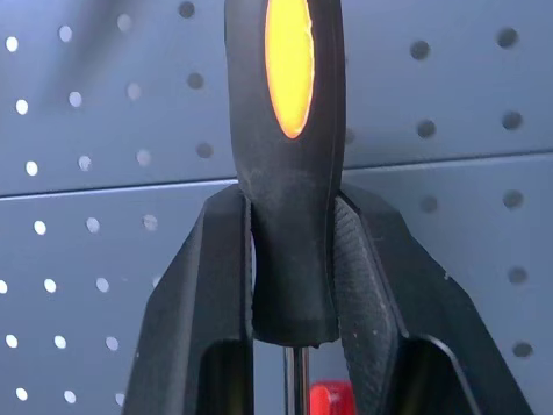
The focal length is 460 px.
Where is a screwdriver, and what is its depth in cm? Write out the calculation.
Position in the image: (282, 4)
Endpoints: (239, 174), (341, 168)
Apparent size = √((341 - 239)² + (174 - 168)²) = 102 px
True size ≈ 1.9 cm
Distance = focal length × true size / apparent size = 460 × 1.9 / 102 = 8.6 cm
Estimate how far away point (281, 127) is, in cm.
8.3
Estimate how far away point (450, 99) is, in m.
0.148
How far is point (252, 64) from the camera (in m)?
0.085
